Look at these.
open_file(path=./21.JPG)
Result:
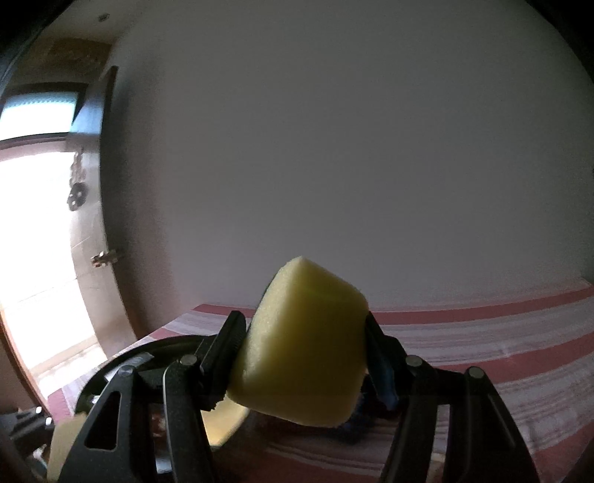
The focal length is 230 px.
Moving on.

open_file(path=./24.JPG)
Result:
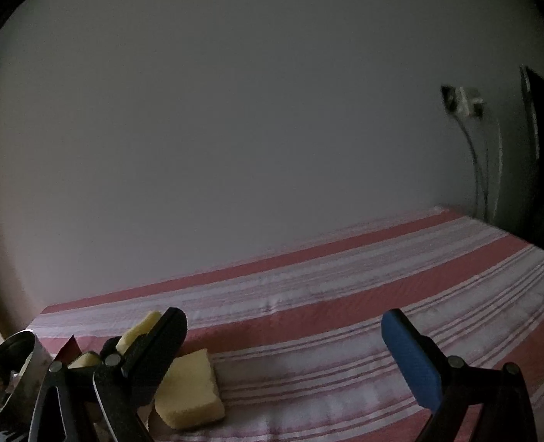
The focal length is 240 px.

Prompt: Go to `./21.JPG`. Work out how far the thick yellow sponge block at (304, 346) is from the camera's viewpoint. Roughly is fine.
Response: 0.09 m.

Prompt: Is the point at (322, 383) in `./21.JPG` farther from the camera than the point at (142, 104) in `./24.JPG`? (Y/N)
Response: N.

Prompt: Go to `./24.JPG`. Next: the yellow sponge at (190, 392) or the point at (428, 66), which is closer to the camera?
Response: The yellow sponge at (190, 392).

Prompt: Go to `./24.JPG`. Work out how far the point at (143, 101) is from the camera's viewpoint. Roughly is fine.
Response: 0.36 m.

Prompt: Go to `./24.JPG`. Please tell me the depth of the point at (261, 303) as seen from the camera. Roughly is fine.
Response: 0.29 m.

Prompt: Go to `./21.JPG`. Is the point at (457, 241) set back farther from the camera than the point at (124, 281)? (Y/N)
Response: N.

